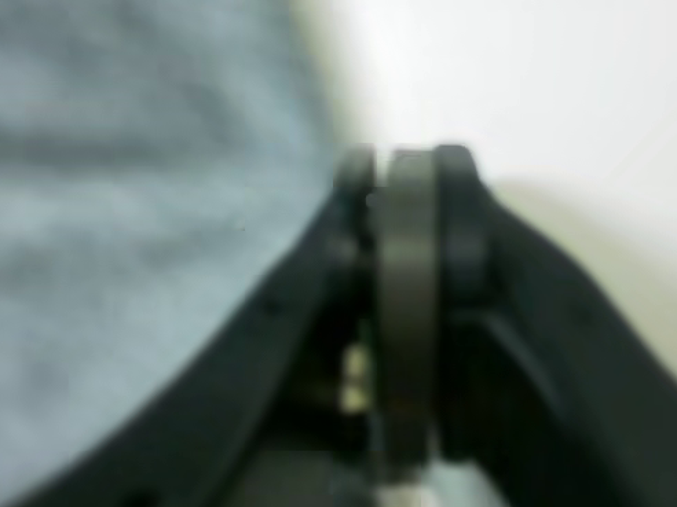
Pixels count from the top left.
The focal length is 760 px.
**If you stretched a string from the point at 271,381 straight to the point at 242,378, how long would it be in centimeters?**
0.3 cm

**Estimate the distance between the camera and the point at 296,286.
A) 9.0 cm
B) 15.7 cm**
A) 9.0 cm

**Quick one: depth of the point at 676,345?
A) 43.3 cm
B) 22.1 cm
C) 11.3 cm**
C) 11.3 cm

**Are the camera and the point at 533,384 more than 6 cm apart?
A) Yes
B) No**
A) Yes

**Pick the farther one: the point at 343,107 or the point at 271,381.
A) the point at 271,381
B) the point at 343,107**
B) the point at 343,107

